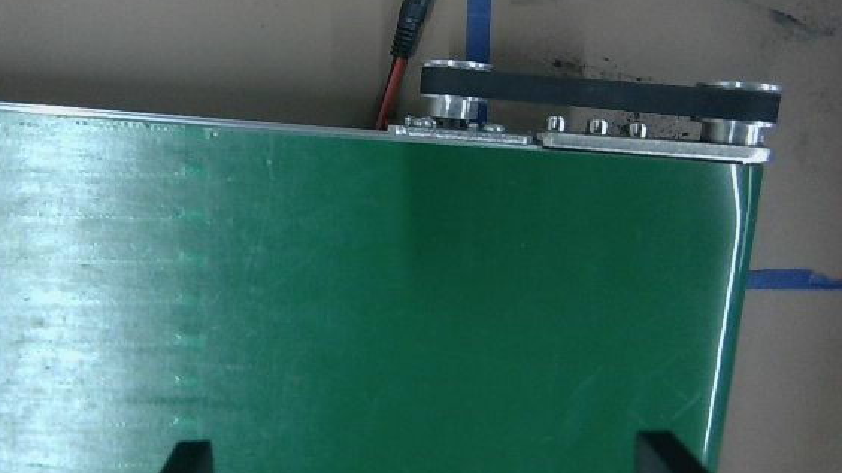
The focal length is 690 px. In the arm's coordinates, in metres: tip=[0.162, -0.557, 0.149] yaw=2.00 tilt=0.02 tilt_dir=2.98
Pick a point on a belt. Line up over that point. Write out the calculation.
Belt: at (333, 329)
Spot straight below the gripper: (400, 344)
Offset right in the picture ≈ -0.023 m
Offset up in the picture ≈ 0.006 m
Picture right, in the arm's axes = (cos(yaw), sin(yaw)) = (cos(2.00), sin(2.00)) = (-0.416, 0.909)
Picture up, in the arm's axes = (-sin(yaw), cos(yaw)) = (-0.909, -0.416)
Move = offset right * picture right + offset up * picture up = -0.023 * (-0.416, 0.909) + 0.006 * (-0.909, -0.416) = (0.004, -0.023) m
Target = tip + move = (0.162, -0.557) + (0.004, -0.023) = (0.166, -0.580) m
Length of the move = sqrt(0.004^2 + (-0.023)^2) = 0.023 m
Already lined up (within 0.02 m)? 0.023 >= 0.02, so no
